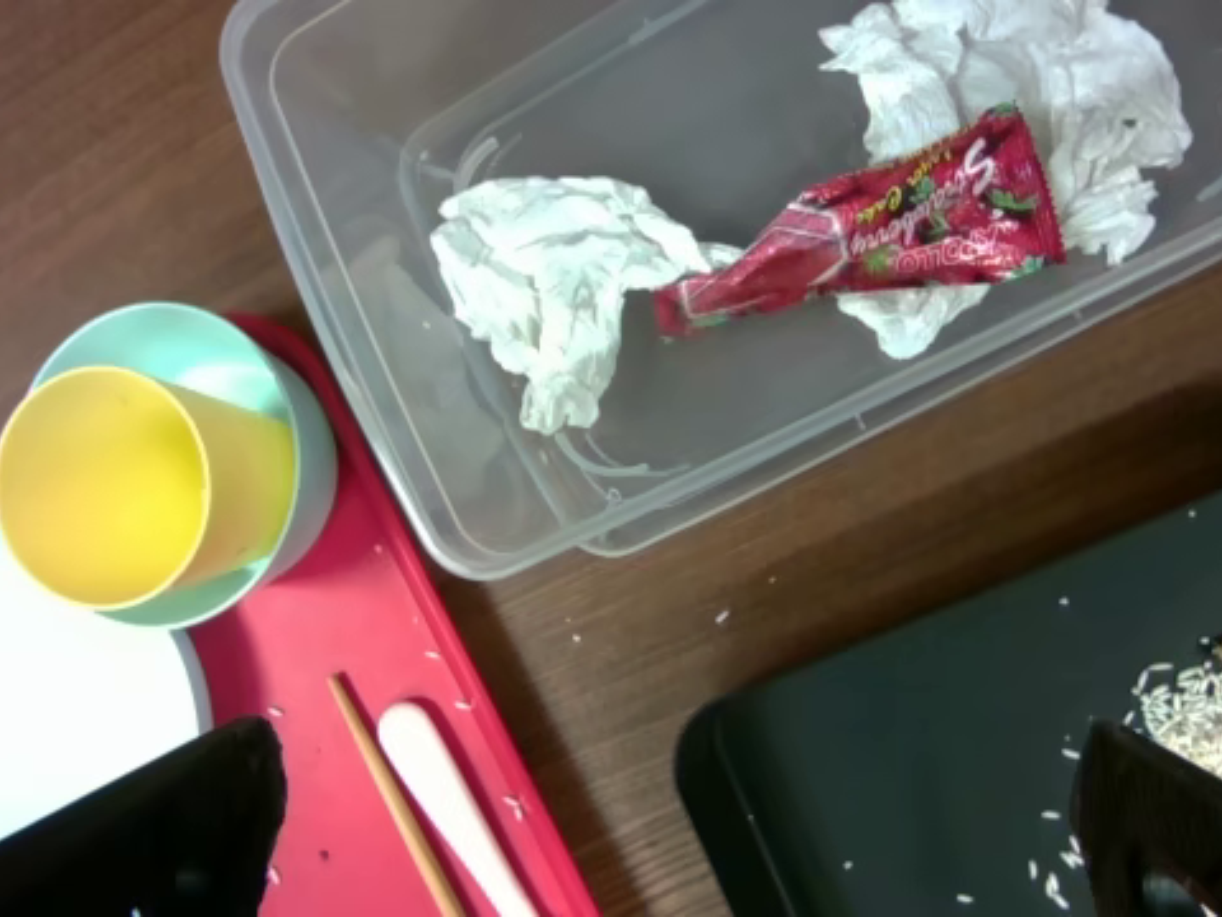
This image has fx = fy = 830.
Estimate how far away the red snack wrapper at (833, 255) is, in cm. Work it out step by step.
Physical size ≈ 13.4 cm
Edges: (661, 318), (1046, 178)
Apparent size = √((1046 - 661)² + (318 - 178)²) = 410 px
Distance from the camera = focal length × physical size / apparent size = 830 × 13.4 / 410 = 27.1 cm
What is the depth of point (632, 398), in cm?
31.5
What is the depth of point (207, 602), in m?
0.29
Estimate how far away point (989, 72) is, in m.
0.28
